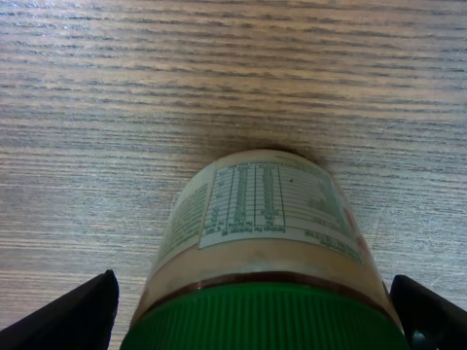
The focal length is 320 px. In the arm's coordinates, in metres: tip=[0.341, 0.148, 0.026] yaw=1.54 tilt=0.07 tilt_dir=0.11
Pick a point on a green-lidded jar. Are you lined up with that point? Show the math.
Green-lidded jar: pixel (263, 282)
Where the gripper would land: (252, 216)
Gap right in the image ≈ 0.002 m
Gap up in the image ≈ 0.027 m (measured in the arm's xy plane; from this camera angle, the point appears below the landing spot)
Image right, in the arm's axes = (cos(yaw), sin(yaw)) = (cos(1.54), sin(1.54)) = (0.031, 1.000)
Image up, in the arm's axes = (-sin(yaw), cos(yaw)) = (-1.000, 0.031)
Move = gap right × image right + gap up × image up = 0.002 × (0.031, 1.000) + 0.027 × (-1.000, 0.031) = (-0.027, 0.003) m
New position = tip + move = (0.341, 0.148) + (-0.027, 0.003) = (0.314, 0.151) m
Distance to move = √((-0.027)² + 0.003²) = 0.027 m
Lined up (within 0.02 m)? 0.027 ≥ 0.02, so no
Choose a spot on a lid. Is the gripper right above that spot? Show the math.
Lid: pixel (257, 315)
Where the gripper would land: (252, 216)
Gap right in the image ≈ 0.000 m
Gap up in the image ≈ 0.026 m (measured in the arm's xy plane; from this camera angle, the point appears below the landing spot)
Image right, in the arm's axes = (cos(yaw), sin(yaw)) = (cos(1.54), sin(1.54)) = (0.031, 1.000)
Image up, in the arm's axes = (-sin(yaw), cos(yaw)) = (-1.000, 0.031)
Move = gap right × image right + gap up × image up = 0.000 × (0.031, 1.000) + 0.026 × (-1.000, 0.031) = (-0.026, 0.001) m
New position = tip + move = (0.341, 0.148) + (-0.026, 0.001) = (0.315, 0.149) m
Distance to move = √((-0.026)² + 0.001²) = 0.026 m
Lined up (within 0.02 m)? 0.026 ≥ 0.02, so no
